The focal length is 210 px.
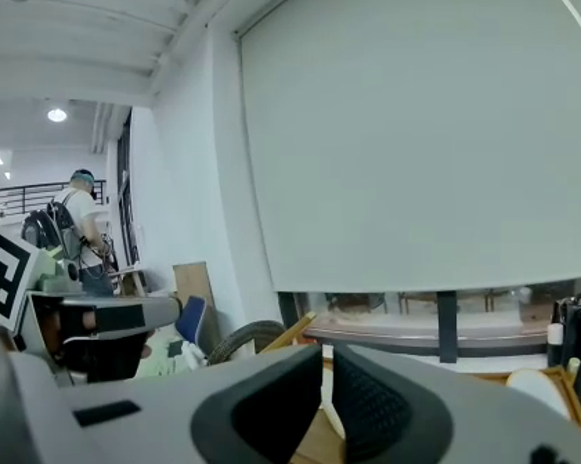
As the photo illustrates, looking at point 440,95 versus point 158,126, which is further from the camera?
point 158,126

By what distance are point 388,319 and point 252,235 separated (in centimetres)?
94.5

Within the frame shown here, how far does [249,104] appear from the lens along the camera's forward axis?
1.211m

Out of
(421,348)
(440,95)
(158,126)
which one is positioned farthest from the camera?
(158,126)

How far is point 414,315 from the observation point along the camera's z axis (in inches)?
39.32

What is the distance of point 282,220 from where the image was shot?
1.100 metres

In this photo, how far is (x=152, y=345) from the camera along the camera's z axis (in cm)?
102.6

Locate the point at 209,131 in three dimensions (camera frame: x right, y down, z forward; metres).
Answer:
(-0.474, -0.571, 1.138)

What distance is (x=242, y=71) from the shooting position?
1.245 m

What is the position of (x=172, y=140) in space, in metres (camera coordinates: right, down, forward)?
(-0.955, -0.727, 1.545)

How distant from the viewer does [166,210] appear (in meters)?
1.694

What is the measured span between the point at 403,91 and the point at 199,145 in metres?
1.128

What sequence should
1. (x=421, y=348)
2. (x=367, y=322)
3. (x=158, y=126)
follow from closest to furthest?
1. (x=421, y=348)
2. (x=367, y=322)
3. (x=158, y=126)

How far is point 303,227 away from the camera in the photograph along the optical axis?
1014mm

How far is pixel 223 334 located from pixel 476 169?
1.601 metres

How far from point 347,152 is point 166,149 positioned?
1556 mm

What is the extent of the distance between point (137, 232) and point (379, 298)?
9.725 ft

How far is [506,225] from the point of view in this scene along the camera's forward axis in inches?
18.23

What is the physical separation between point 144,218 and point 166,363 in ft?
6.343

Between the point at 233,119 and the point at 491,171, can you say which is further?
the point at 233,119

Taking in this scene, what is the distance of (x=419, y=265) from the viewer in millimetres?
673

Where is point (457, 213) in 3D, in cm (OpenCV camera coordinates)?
(56.1, -7.2, 57.4)

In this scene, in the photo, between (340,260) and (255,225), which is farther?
(255,225)
